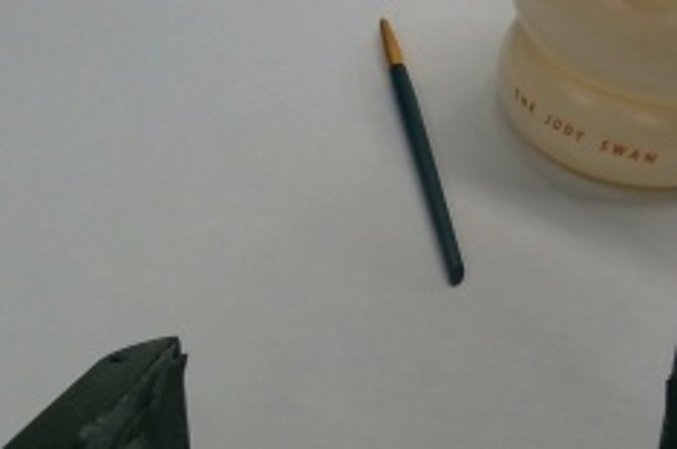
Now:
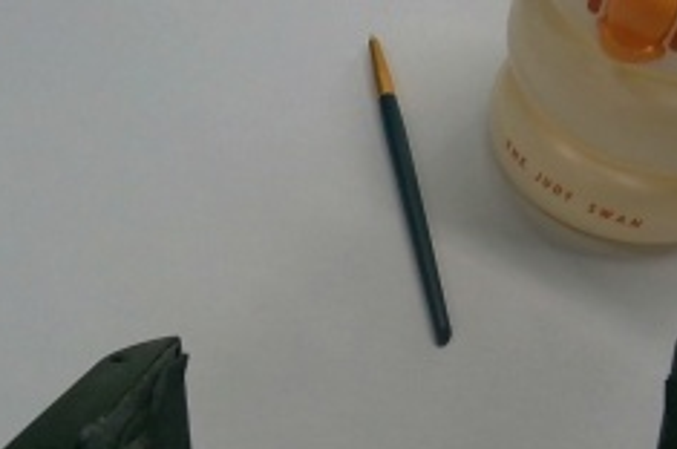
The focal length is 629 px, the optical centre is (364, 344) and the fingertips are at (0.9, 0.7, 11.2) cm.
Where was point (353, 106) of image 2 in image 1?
[364, 79]
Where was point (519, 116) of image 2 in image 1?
[528, 63]
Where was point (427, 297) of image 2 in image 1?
[439, 241]
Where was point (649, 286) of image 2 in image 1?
[668, 230]
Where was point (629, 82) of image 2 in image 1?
[635, 3]
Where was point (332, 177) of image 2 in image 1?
[343, 139]
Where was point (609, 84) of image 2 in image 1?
[615, 8]
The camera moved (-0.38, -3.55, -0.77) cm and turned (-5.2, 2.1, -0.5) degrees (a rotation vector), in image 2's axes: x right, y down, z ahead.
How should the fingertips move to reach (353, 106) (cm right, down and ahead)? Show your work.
Same point in image 1: (364, 79)
Lens distortion: small
Corrected for the turn = (364, 79) rotated by (5.2, -2.1, 0.5) degrees = (343, 9)
Shift in y = 9 - 106 = -97 px
Pixels from centre = 9 - 344 = -335 px
Depth = (focal length × move down - pixels from centre × move ahead) / shift = (629 × (-3.55) - (-335) × (-0.77)) / (-97) = (-2232.95 - 257.95) / (-97) = -2490.9 / (-97) = 25.7 cm
Right of the camera = (x - centre x) × depth / focal length = (353 - 364) × 25.7 / 629 = -0.4 cm
Down from the camera = (y - centre y) × depth / focal length = (106 - 344) × 25.7 / 629 = -9.7 cm
Offset = (right, down, depth) - fingertips = (-0.4, -9.7, 25.7) - (0.9, 0.7, 11.2) = (-1.3, -10.4, 14.5) cm
Between the fingers? no
